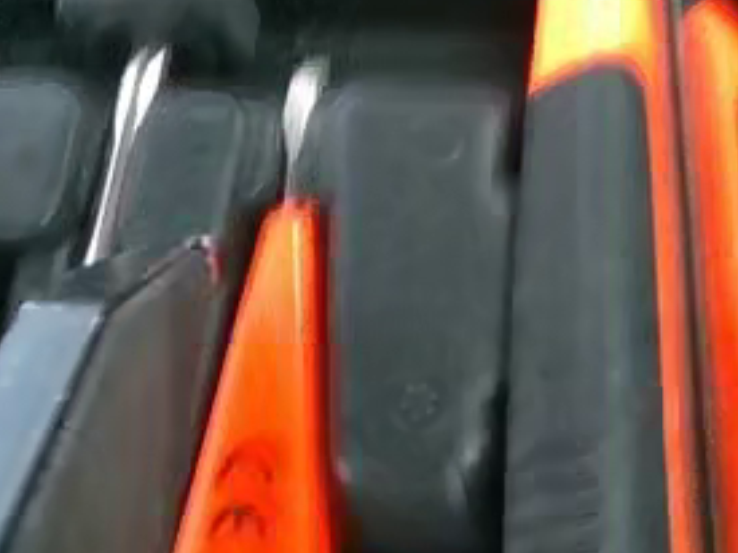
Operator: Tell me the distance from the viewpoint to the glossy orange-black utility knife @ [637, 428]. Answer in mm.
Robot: The camera is 92 mm from the glossy orange-black utility knife @ [637, 428].
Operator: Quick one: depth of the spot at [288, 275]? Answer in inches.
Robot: That's 4.4 in.
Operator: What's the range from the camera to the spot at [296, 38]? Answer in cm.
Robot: It's roughly 13.8 cm from the lens.
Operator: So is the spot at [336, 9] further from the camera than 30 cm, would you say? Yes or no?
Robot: no
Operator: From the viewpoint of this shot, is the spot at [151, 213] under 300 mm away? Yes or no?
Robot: yes
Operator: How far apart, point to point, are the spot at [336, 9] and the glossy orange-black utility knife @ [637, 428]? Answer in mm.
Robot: Around 71 mm.
